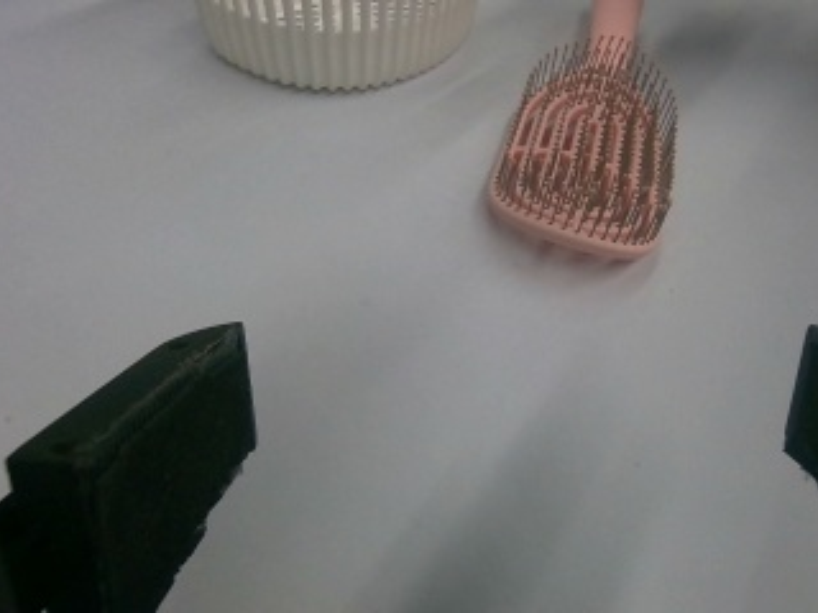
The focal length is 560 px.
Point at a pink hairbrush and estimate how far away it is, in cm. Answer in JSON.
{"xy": [581, 182], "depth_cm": 22.6}
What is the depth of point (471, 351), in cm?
18.8
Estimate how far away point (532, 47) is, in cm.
31.7
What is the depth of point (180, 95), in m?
0.249
